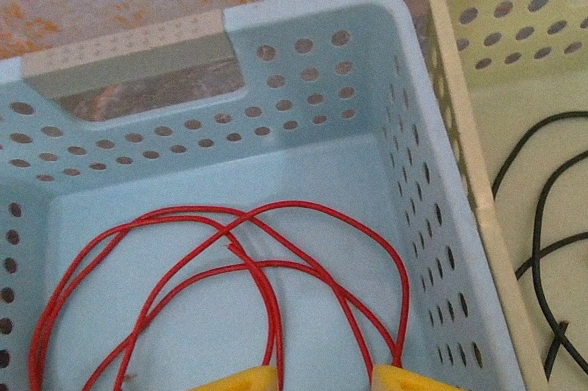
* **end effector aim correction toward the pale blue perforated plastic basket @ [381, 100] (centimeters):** 2 to the right and 5 up
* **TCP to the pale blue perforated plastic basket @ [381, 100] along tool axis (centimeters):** 11
